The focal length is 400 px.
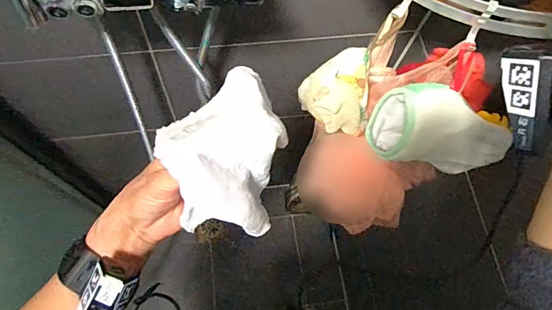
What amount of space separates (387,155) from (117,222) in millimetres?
278

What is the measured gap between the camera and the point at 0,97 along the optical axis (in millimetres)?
721

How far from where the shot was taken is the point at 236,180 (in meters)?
0.337

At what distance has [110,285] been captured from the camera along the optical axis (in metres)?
0.304

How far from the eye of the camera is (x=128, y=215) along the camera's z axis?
1.120 ft

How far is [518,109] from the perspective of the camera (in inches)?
10.47

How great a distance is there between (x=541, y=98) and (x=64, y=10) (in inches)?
15.96

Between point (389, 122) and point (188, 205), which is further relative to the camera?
point (389, 122)

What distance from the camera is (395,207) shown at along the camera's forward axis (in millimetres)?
532

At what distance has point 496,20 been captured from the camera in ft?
1.199

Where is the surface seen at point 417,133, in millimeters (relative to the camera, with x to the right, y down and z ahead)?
(146, -23, 416)

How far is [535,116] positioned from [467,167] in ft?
0.809

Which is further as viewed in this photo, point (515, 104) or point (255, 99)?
point (255, 99)

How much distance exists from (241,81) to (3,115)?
627 millimetres

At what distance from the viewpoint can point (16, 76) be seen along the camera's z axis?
28.42 inches

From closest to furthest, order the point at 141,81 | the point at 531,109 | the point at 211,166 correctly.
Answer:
the point at 531,109
the point at 211,166
the point at 141,81

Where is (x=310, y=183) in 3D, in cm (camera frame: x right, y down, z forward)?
(5.2, 4.3, 61.6)

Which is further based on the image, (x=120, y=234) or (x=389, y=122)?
(x=389, y=122)

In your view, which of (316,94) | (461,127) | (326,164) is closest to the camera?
(461,127)

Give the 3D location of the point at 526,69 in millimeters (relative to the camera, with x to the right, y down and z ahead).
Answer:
(158, -54, 252)

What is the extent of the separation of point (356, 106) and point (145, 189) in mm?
265

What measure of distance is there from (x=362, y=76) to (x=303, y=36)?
8.77 inches

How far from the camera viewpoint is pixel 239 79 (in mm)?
349
